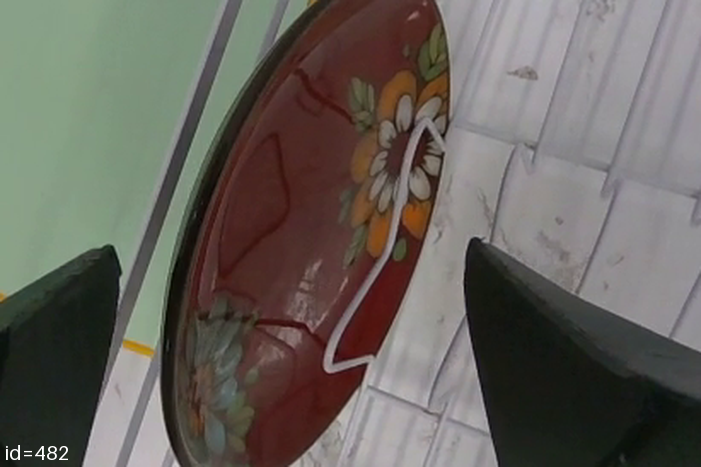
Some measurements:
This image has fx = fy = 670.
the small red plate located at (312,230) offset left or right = 7 mm to the right.
